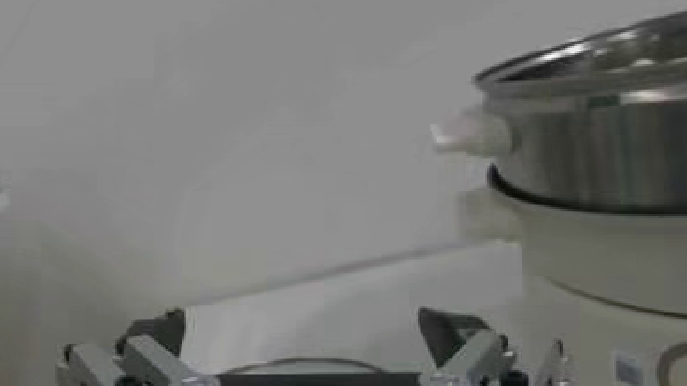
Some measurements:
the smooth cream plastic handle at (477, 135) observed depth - 368mm
